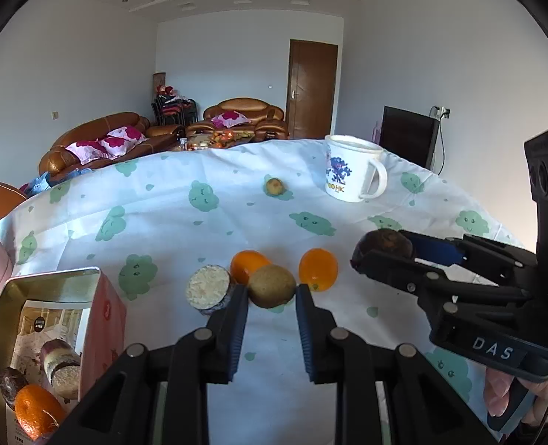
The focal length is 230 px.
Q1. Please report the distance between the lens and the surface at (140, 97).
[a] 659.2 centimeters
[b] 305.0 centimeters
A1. b

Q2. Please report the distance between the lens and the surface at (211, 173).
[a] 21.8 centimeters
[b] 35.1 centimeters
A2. b

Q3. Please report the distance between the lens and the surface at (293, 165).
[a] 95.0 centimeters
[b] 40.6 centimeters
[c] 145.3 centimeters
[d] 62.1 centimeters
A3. b

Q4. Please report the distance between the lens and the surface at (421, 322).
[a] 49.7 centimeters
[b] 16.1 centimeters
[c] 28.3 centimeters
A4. b

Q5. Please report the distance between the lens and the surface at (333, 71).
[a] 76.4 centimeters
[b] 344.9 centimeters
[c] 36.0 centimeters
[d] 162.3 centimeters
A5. b

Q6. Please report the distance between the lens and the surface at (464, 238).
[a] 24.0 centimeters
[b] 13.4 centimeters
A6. b

